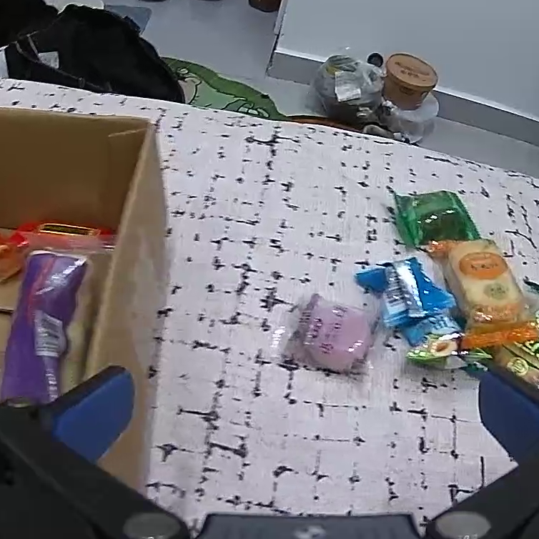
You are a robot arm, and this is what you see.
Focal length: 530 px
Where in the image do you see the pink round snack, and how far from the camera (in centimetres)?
(333, 336), 30.5 centimeters
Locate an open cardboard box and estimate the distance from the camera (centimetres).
(129, 225), 23.5 centimeters
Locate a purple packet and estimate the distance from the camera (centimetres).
(43, 332), 22.8 centimeters
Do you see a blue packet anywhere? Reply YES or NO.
YES
